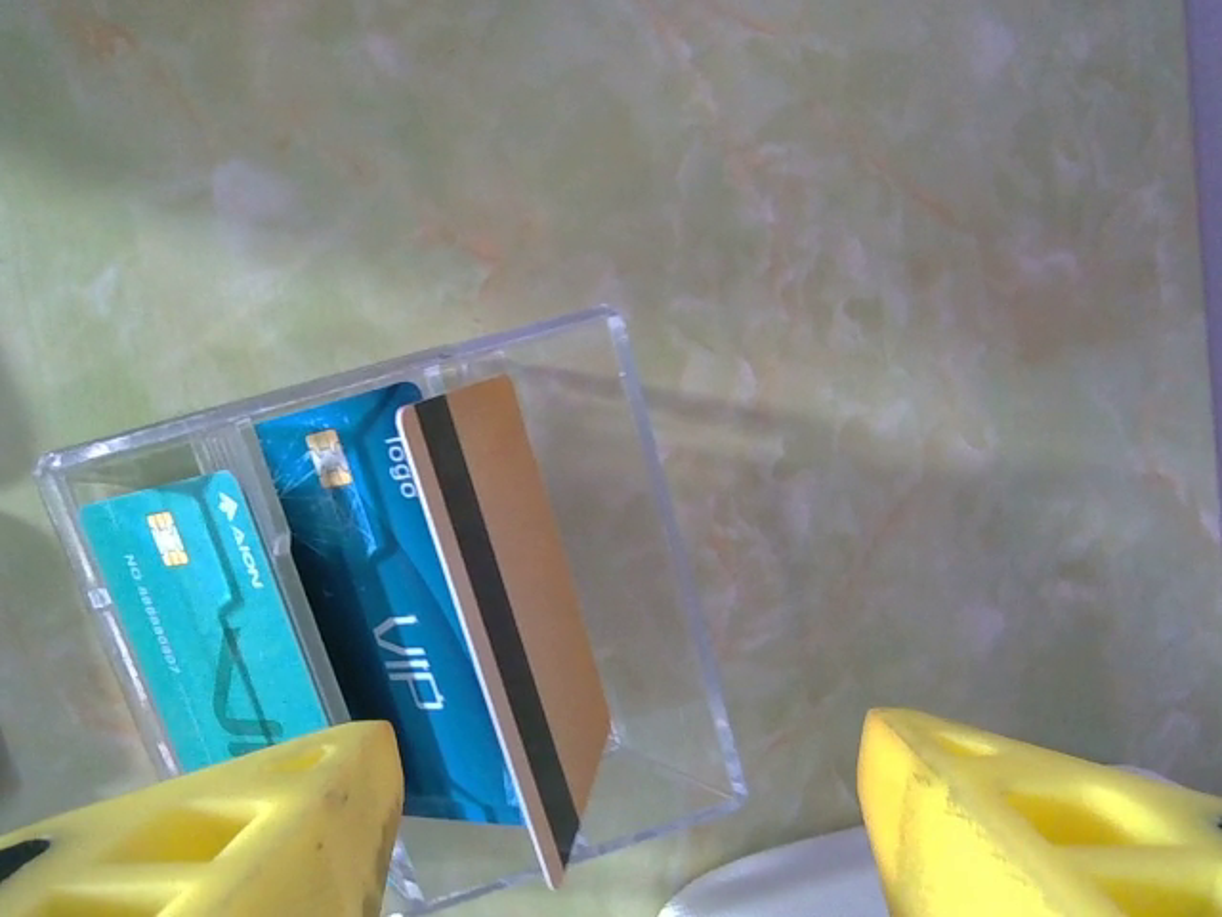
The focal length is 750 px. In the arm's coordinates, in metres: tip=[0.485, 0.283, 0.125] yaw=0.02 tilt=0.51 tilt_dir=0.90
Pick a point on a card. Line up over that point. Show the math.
Card: at (367, 558)
Spot straight below the gripper: (541, 645)
Offset right in the image ≈ -0.030 m
Offset up in the image ≈ 0.017 m
Image right, in the arm's axes = (cos(yaw), sin(yaw)) = (cos(0.02), sin(0.02)) = (1.000, 0.020)
Image up, in the arm's axes = (-sin(yaw), cos(yaw)) = (-0.020, 1.000)
Move = offset right × image right + offset up × image up = -0.030 × (1.000, 0.020) + 0.017 × (-0.020, 1.000) = (-0.030, 0.016) m
Target = tip + move = (0.485, 0.283) + (-0.030, 0.016) = (0.455, 0.299) m
Distance to move = √((-0.030)² + 0.016²) = 0.034 m
Already lined up (within 0.02 m)? 0.034 ≥ 0.02, so no
